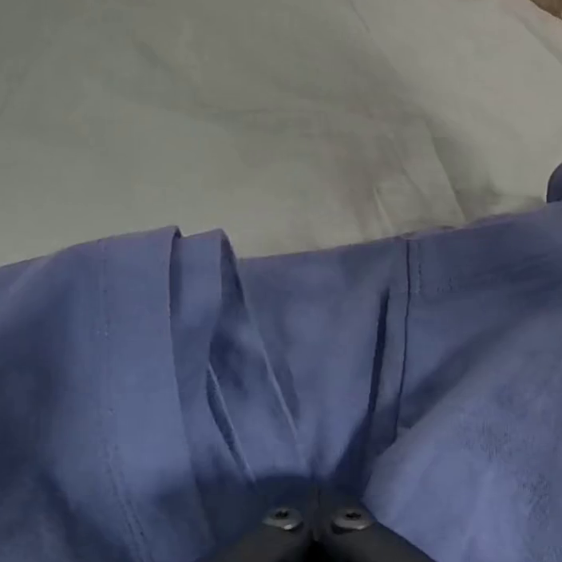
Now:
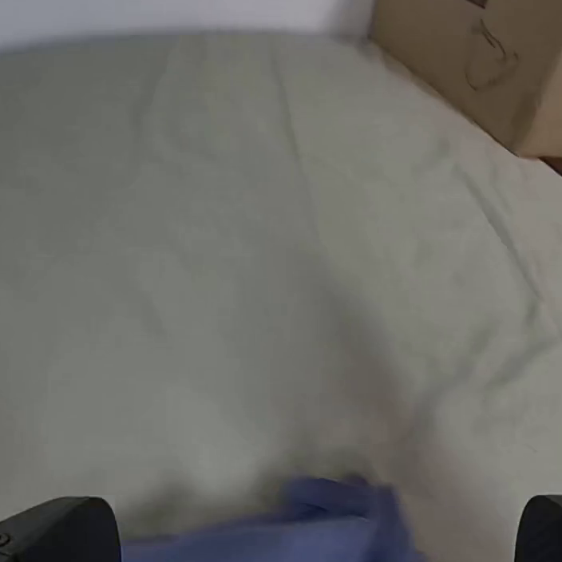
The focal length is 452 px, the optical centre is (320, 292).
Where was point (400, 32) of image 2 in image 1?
out of view
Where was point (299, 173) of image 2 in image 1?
out of view
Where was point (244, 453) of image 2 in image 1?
[274, 178]
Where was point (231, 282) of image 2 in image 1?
[259, 33]
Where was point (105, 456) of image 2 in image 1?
[62, 178]
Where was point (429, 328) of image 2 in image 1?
[503, 104]
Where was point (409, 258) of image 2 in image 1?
[468, 49]
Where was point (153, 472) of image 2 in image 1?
[131, 194]
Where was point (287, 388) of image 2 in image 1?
[335, 121]
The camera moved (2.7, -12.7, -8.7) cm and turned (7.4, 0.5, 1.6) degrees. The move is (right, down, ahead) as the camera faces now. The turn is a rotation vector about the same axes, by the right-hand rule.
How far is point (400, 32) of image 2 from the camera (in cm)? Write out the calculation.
Match in image 1: out of view, so can't triangulate
Estimated depth: about 92.4 cm
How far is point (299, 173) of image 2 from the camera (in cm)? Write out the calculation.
Match in image 1: out of view, so can't triangulate
Estimated depth: about 51.0 cm
